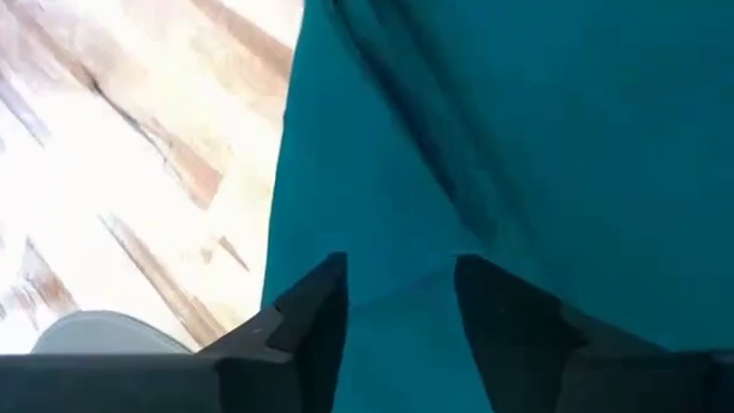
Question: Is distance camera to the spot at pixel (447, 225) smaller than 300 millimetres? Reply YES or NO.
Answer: YES

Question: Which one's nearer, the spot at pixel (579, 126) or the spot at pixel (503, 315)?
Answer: spot at pixel (503, 315)

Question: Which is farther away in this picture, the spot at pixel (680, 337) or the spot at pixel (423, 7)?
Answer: spot at pixel (423, 7)

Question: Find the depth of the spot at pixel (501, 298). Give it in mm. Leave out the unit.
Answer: 78

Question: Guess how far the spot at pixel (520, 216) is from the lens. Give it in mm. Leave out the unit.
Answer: 116

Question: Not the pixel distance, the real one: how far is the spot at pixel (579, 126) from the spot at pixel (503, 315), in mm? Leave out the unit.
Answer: 60

